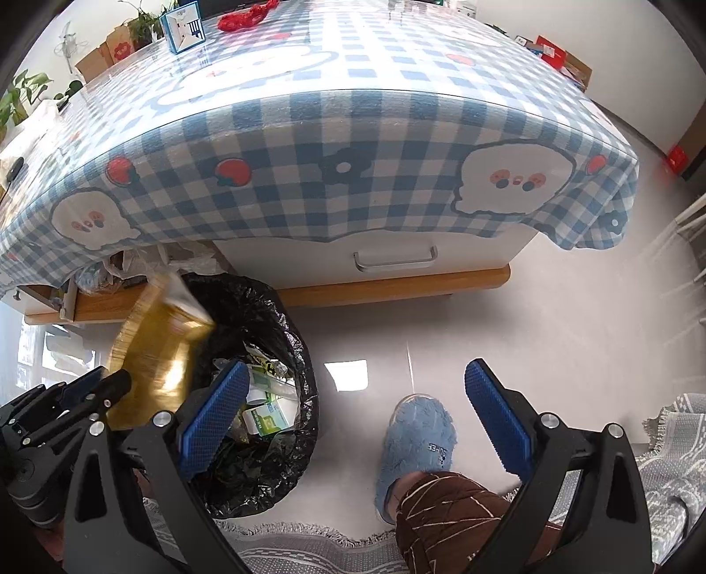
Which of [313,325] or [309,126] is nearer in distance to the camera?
[309,126]

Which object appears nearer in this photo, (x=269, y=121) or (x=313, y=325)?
(x=269, y=121)

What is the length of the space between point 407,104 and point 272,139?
7.2 centimetres

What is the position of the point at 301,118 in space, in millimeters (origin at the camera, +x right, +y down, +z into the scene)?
(-29, -83, 114)

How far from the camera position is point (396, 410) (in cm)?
47.1

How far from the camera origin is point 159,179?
12.5 centimetres

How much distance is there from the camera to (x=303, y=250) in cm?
29.5

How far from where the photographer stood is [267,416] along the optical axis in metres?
0.39

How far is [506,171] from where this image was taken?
157mm

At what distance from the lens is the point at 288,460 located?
0.711ft

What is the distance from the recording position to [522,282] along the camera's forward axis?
23.31 inches

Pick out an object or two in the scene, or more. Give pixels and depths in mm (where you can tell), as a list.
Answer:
- blue checked cloth (353, 176): 156 mm
- white drawer (397, 261): 325 mm
- wrapper (154, 353)

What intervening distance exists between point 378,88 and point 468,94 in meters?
0.05

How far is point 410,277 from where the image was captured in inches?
15.63

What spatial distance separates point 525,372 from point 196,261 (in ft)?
2.11

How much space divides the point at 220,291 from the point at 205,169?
7.65 inches

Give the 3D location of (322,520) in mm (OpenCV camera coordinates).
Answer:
(-74, 455, 384)

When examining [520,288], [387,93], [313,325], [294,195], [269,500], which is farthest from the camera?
[520,288]
